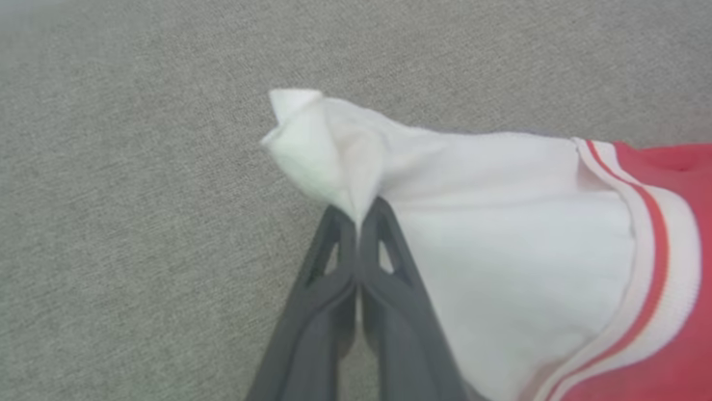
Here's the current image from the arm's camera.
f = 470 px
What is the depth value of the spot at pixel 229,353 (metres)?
Around 0.173 m.
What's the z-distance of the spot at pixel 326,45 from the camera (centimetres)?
24.9 cm, roughly.
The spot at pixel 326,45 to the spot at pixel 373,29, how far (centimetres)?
I'd say 2.9 cm.
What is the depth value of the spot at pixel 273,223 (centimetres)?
Roughly 19.7 cm from the viewpoint.
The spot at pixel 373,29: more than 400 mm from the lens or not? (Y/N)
N.
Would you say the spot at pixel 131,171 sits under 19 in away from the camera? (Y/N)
Y.
